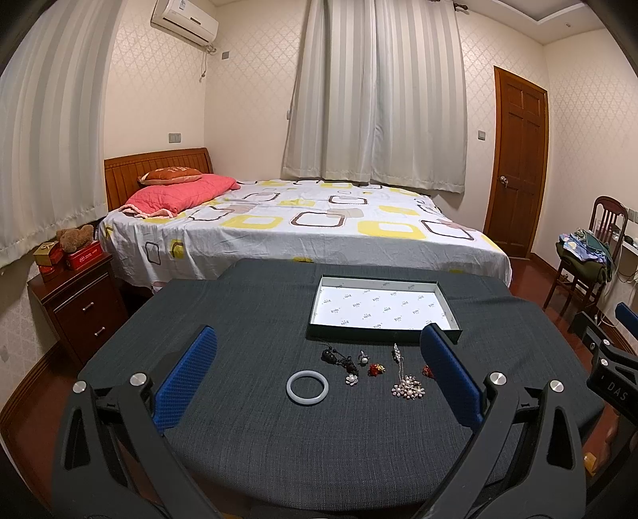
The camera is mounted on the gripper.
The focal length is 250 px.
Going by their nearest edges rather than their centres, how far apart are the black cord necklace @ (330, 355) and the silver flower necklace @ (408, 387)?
Roughly 63 millimeters
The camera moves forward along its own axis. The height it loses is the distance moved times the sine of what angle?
Roughly 24 degrees
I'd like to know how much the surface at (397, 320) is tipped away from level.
Roughly 1 degree
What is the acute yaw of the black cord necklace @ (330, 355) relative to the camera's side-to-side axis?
Roughly 53 degrees
